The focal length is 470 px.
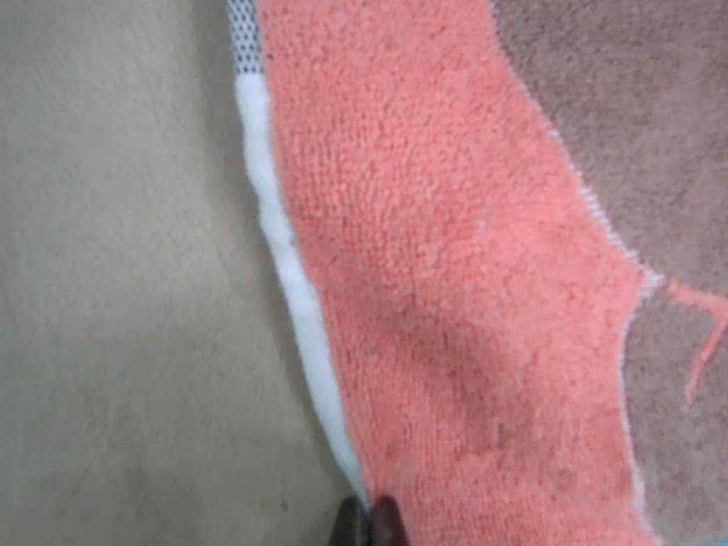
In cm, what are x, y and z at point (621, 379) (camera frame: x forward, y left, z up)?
(9.5, -5.1, -1.9)

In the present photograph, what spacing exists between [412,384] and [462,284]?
0.065ft

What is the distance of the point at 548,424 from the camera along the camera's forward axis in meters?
0.094

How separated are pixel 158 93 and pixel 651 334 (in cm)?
10.4

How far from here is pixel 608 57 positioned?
0.271 feet

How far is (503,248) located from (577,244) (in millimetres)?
15

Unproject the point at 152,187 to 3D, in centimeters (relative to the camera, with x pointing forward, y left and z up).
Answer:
(8.6, 3.9, 1.5)

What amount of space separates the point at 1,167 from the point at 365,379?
73 millimetres

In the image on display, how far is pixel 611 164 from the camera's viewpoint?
0.282 ft

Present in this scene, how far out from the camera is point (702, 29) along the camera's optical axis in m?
0.084

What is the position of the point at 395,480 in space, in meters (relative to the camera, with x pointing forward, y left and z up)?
(0.092, -0.006, -0.035)

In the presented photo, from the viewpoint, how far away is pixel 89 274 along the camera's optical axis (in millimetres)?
87

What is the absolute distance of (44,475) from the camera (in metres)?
0.091

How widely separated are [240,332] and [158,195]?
0.092ft

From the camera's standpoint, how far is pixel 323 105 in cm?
7.7

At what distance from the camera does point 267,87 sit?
0.249 ft

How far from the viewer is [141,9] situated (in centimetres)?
8.1

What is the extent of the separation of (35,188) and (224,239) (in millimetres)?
34
